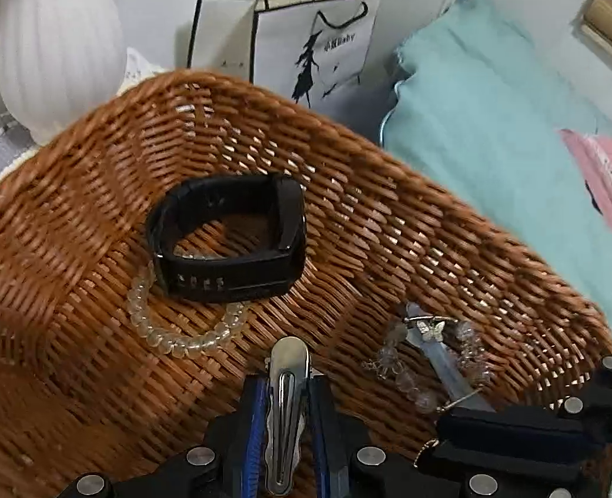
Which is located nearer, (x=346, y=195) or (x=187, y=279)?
(x=187, y=279)

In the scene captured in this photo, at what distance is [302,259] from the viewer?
13.9 cm

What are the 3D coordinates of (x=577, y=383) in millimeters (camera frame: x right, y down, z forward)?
(143, 64, 140)

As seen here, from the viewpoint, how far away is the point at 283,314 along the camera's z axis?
15.7 cm

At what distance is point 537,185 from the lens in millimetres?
312

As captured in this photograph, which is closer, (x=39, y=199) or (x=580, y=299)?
(x=39, y=199)

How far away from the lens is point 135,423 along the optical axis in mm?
118

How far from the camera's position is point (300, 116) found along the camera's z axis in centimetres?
16.2

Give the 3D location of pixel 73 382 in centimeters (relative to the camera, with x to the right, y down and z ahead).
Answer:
(-9.8, 5.3, 12.1)

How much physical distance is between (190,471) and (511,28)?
0.956m

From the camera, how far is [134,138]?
157 mm

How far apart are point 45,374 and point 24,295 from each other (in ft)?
0.120

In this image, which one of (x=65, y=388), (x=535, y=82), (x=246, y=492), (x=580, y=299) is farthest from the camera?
(x=535, y=82)

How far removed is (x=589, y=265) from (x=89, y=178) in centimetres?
47.0

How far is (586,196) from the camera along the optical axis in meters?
0.425

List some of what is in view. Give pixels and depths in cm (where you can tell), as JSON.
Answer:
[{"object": "crystal bracelet", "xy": [433, 359]}, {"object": "brown wicker basket", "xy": [22, 241], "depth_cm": 11.8}, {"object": "teal bed cover", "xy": [492, 123], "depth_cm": 29.0}, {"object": "clear bead bracelet", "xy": [178, 340]}, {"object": "silver hair clip", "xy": [286, 406], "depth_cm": 11.2}, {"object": "white vase", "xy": [57, 29], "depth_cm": 13.9}]

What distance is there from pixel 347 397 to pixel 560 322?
115mm

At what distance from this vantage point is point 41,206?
0.405 ft
